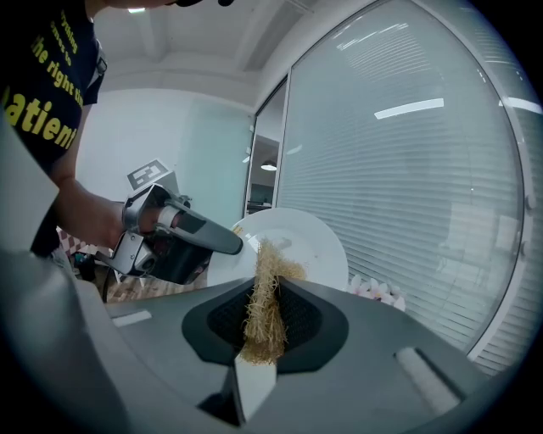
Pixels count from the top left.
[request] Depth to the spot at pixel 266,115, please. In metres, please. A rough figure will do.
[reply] I'd estimate 1.5 meters.
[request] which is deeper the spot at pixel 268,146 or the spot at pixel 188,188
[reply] I think the spot at pixel 268,146.
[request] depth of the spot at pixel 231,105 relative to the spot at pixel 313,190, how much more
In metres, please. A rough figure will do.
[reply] My estimate is 0.8 meters.
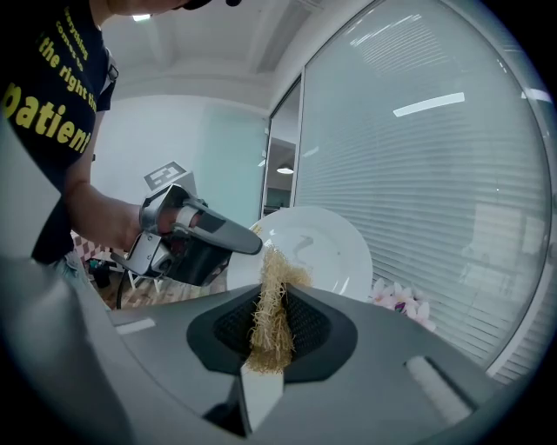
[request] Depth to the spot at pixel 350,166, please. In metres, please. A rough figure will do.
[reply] I'd estimate 0.5 meters.
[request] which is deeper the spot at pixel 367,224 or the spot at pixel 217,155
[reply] I think the spot at pixel 217,155.
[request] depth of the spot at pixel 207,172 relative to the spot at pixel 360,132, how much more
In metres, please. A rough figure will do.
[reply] My estimate is 1.0 meters.
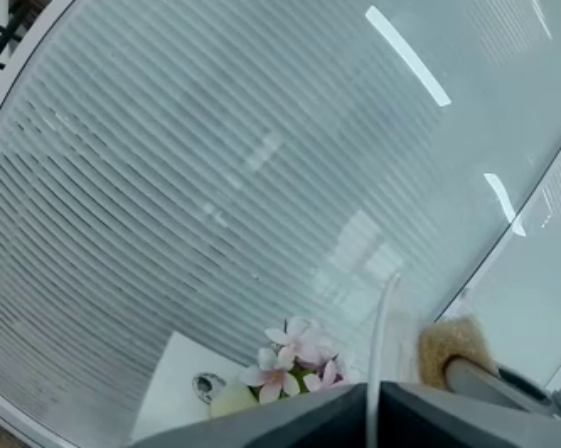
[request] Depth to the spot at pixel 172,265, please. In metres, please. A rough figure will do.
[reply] I'd estimate 0.5 meters.
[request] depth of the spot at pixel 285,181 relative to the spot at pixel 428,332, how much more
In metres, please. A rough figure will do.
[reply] My estimate is 0.3 meters.
